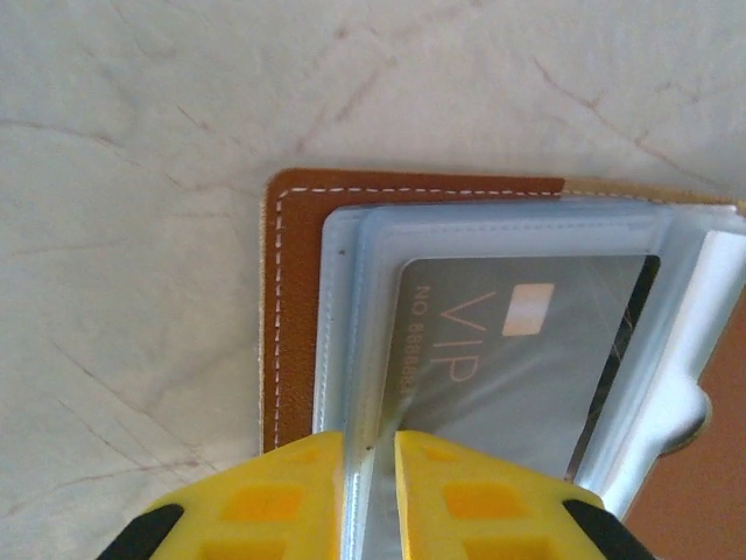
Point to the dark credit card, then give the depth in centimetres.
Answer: (614, 361), 9.8 centimeters
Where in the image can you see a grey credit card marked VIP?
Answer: (525, 375)
